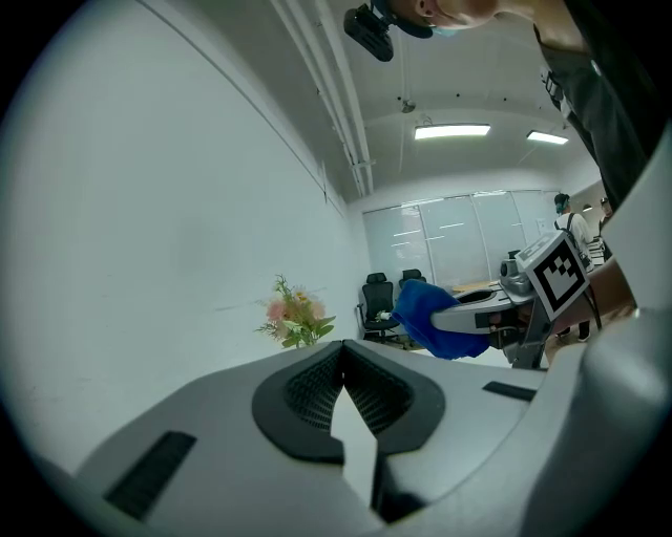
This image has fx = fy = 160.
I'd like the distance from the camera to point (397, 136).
2.14 m

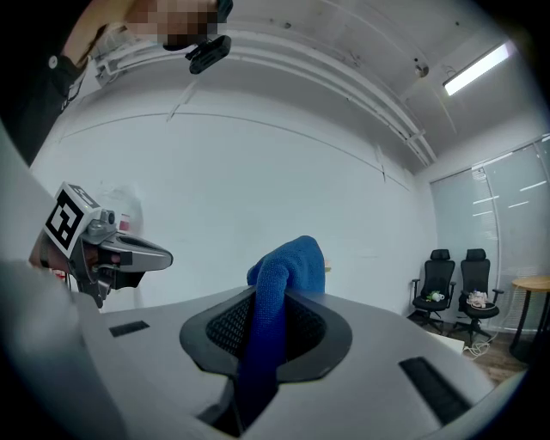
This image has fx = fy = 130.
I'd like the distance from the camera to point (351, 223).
1.08 m

